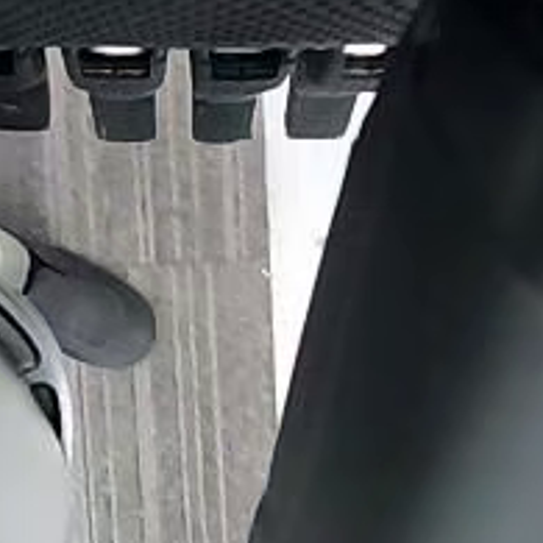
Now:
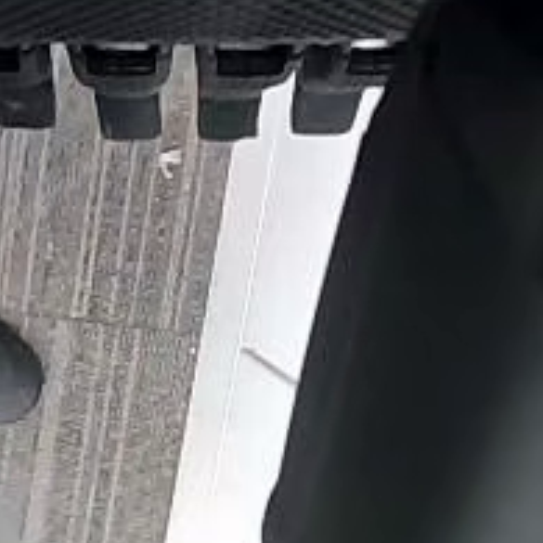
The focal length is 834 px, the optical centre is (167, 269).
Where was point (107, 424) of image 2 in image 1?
[197, 360]
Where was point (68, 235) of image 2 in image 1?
[122, 186]
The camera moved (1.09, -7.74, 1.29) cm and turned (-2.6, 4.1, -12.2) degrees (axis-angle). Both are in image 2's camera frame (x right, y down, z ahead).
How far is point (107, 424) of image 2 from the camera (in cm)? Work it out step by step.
Match in image 1: (197, 360)
Lens distortion: small
With the camera's turn undone = (197, 360) rotated by (2.6, -4.1, 12.2) degrees = (122, 320)
Parallax in y = 320 − 424 = -104 px
Pixels from centre = 320 − 269 = 51 px
Depth = (focal length × move down − pixels from centre × move ahead) / parallax = (834 × (-7.74) − 51 × 1.29) / (-104) = (-6455.16 − 65.79) / (-104) = -6520.95 / (-104) = 62.7 cm
